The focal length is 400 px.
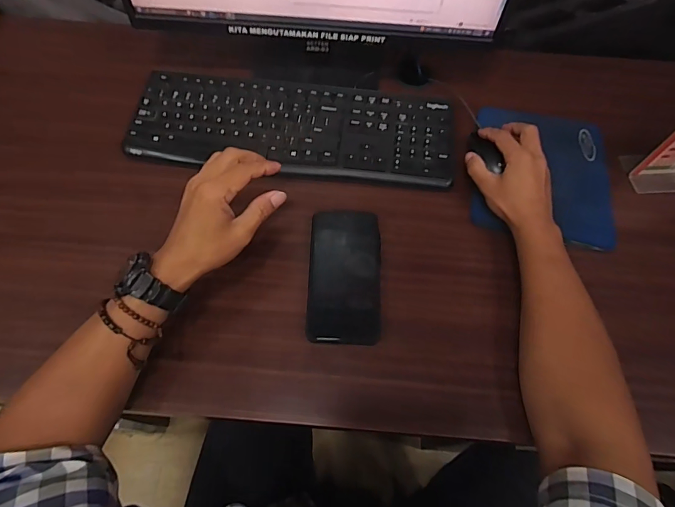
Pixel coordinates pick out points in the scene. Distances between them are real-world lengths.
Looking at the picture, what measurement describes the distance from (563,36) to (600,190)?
1.005 feet

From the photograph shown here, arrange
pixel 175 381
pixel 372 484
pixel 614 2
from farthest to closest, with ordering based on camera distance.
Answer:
pixel 372 484
pixel 614 2
pixel 175 381

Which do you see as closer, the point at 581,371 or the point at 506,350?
the point at 581,371

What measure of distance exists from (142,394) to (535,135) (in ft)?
1.748

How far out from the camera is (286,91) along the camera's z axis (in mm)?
566

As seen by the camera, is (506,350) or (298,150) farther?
(298,150)

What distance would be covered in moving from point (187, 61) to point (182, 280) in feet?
1.529

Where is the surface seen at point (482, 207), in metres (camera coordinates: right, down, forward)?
(0.184, -0.059, 0.506)

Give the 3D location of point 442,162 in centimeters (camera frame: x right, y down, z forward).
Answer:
(13.8, -12.0, 52.4)

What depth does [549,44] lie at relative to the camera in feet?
2.207

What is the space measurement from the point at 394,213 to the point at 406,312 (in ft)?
0.439

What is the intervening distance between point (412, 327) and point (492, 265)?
123mm

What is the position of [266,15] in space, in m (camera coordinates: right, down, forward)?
(-0.095, -0.315, 0.527)

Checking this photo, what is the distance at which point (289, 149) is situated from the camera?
52.6 cm

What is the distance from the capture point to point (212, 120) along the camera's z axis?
21.50 inches

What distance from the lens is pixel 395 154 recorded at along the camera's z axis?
1.721 ft

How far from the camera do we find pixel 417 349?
43.1cm

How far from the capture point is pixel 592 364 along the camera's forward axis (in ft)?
1.146

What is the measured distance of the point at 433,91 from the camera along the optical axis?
1.988ft

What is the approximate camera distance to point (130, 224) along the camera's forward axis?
0.534 metres

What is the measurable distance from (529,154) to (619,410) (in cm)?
28.2

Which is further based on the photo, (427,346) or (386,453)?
(386,453)

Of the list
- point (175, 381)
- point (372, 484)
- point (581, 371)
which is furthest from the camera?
point (372, 484)
